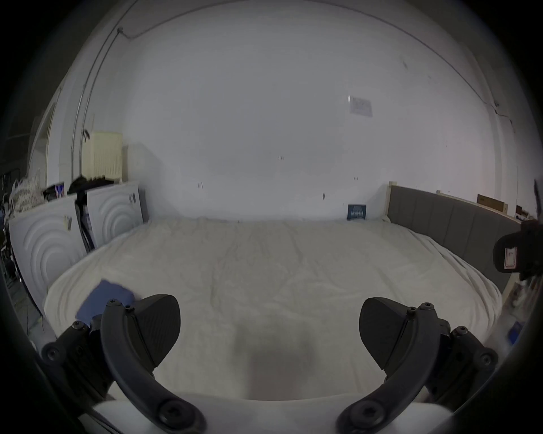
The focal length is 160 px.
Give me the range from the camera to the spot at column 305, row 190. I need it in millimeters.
1195mm
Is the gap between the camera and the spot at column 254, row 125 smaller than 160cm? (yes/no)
yes
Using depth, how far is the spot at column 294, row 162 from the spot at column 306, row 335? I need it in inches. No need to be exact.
43in
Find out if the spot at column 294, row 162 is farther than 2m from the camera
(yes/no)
no
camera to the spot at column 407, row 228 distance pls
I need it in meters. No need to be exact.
0.84m
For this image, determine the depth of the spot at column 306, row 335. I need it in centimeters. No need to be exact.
30cm
